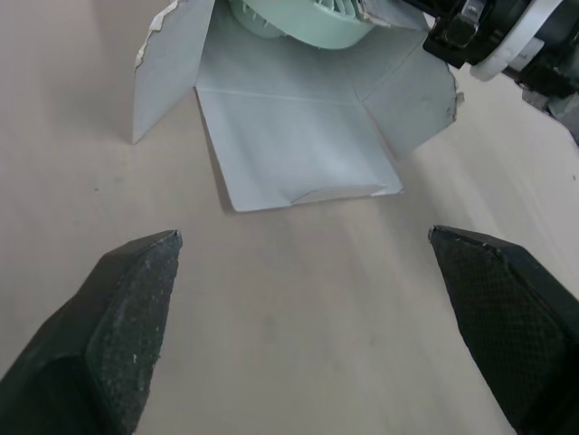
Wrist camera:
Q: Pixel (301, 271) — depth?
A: Approximately 8.3 in
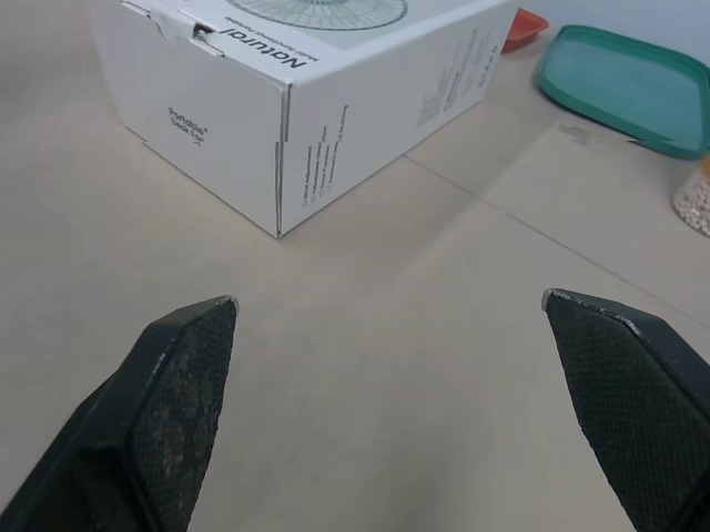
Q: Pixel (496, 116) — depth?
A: Approximately 14.7 in
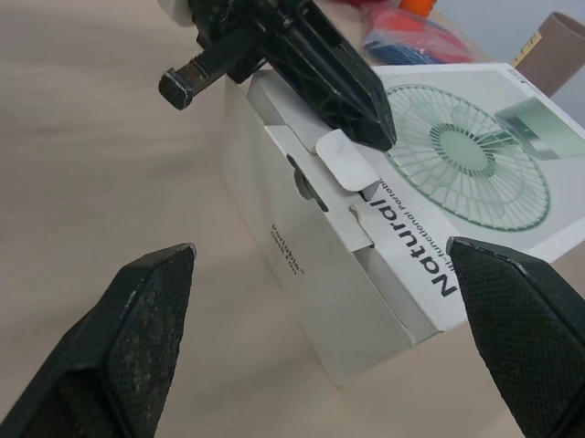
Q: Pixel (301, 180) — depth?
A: Approximately 6.3 in
